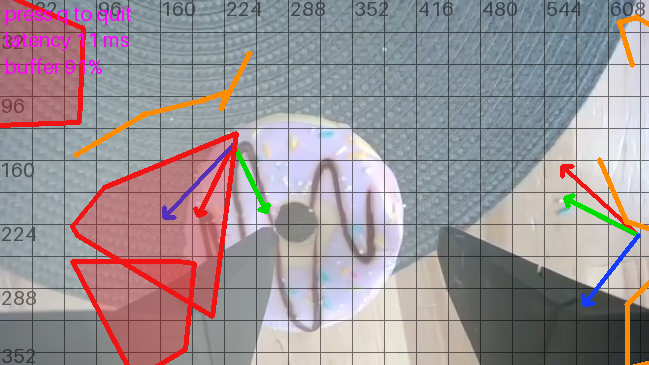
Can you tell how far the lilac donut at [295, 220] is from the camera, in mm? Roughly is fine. approx. 126 mm
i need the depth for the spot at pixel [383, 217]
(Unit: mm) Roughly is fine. approx. 123 mm
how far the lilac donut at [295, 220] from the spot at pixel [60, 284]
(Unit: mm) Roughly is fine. approx. 129 mm
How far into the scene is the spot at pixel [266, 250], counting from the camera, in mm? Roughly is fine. approx. 93 mm
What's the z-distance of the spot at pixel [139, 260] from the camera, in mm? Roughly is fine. approx. 157 mm
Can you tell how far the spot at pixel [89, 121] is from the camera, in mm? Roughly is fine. approx. 149 mm
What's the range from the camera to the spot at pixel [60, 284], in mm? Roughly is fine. approx. 159 mm
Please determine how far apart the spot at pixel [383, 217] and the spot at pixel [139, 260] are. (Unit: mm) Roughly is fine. approx. 120 mm
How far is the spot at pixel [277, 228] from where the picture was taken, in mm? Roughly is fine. approx. 126 mm
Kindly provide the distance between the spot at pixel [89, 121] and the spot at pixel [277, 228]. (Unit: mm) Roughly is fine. approx. 104 mm
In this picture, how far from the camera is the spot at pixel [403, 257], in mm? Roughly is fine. approx. 159 mm
